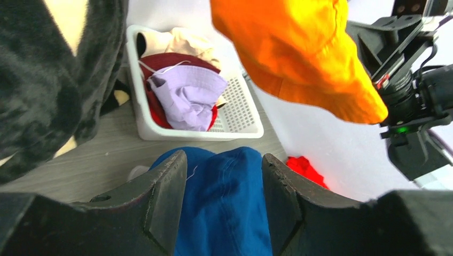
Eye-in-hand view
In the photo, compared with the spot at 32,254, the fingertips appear higher.
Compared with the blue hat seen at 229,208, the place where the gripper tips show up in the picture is higher.
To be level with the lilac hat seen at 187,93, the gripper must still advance 14 inches.
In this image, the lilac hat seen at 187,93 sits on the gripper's left.
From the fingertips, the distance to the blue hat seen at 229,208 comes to 4 inches.
